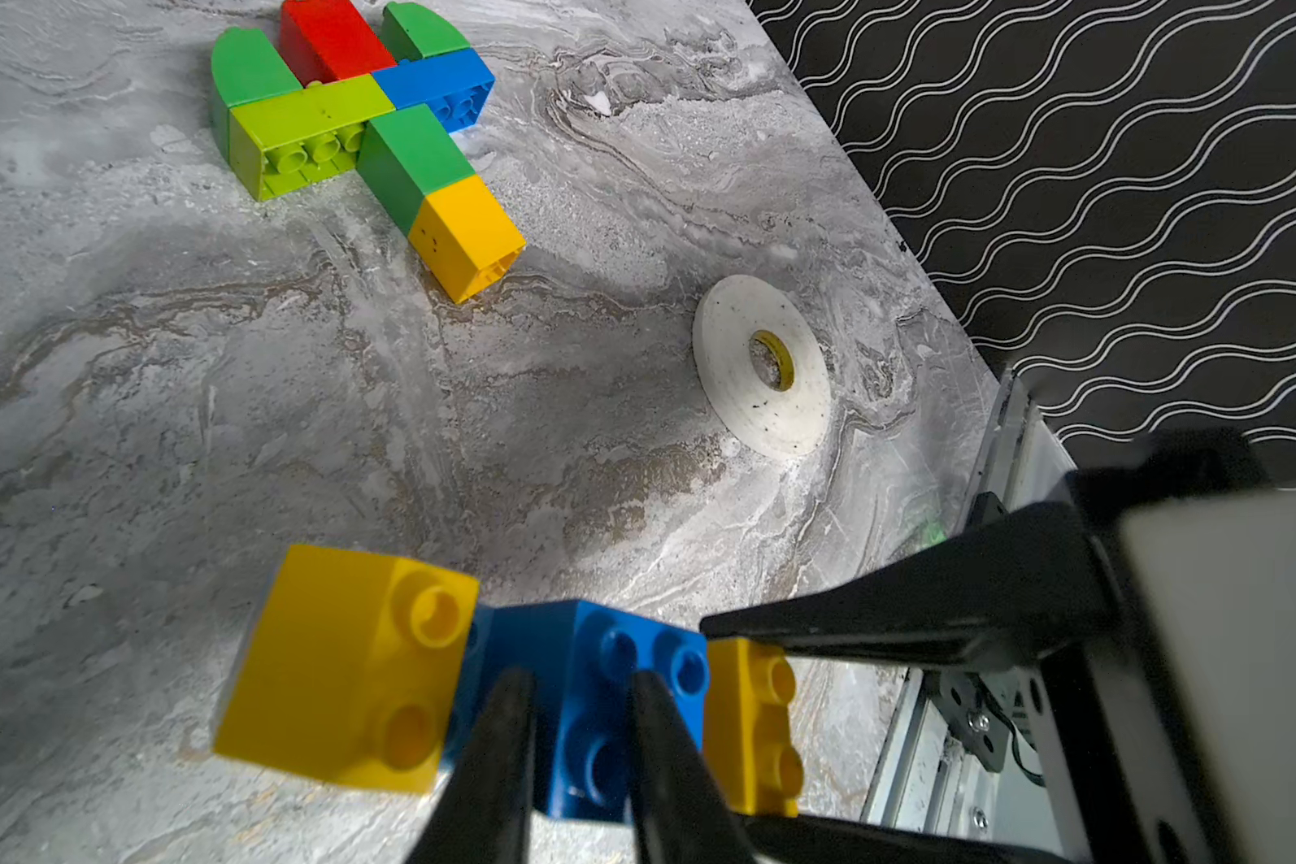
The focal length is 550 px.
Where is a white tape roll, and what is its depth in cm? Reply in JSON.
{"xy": [747, 314], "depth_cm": 36.7}
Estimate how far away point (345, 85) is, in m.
0.234
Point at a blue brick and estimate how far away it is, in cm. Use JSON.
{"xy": [449, 80], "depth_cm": 26.6}
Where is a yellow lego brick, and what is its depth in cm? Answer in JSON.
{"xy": [351, 656], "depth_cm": 8.9}
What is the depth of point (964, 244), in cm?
57.2
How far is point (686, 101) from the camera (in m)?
0.436
